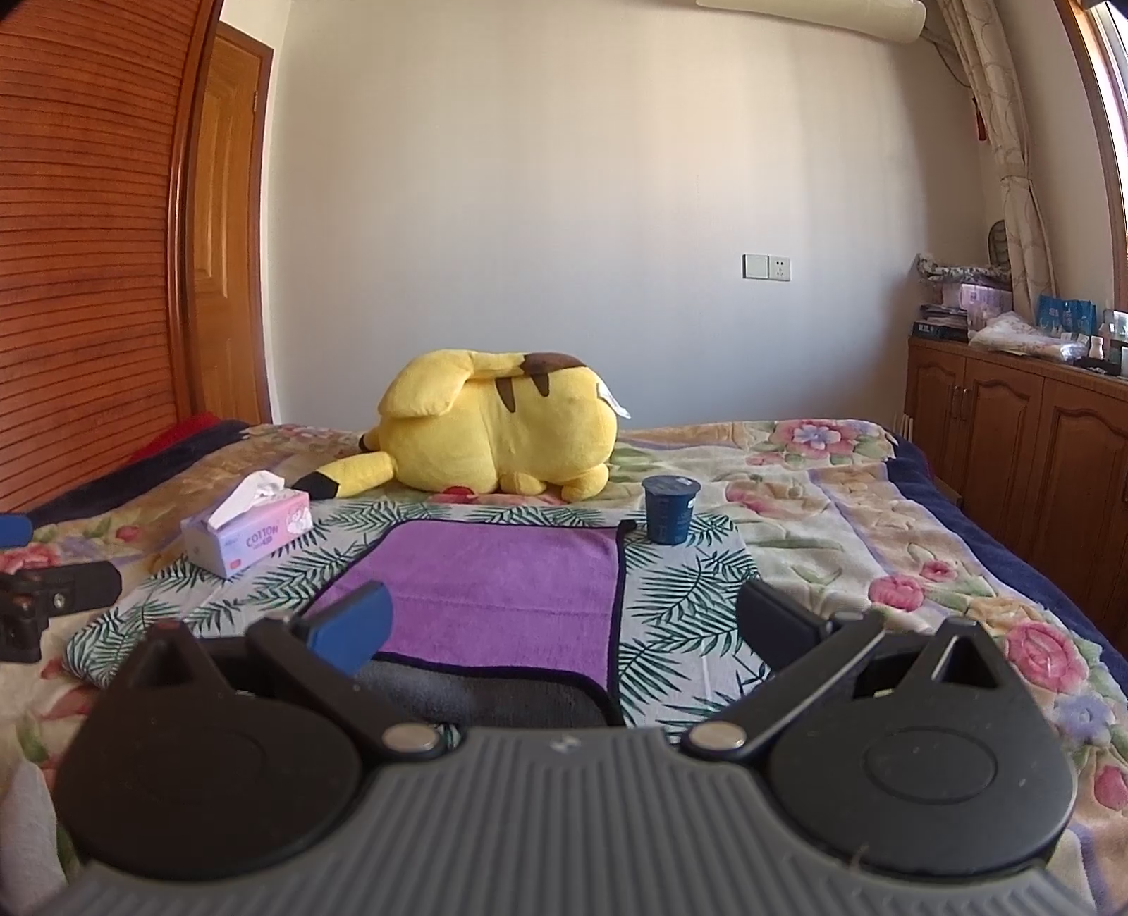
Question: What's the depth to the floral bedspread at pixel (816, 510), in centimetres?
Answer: I'd estimate 69.6cm.

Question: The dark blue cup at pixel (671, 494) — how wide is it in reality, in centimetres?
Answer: Close to 5.1cm.

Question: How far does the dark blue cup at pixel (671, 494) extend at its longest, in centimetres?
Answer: 7.9cm.

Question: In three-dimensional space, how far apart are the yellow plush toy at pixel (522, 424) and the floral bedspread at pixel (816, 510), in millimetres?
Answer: My estimate is 451mm.

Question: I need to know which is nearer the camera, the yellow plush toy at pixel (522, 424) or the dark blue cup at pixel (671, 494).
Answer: I'd say the dark blue cup.

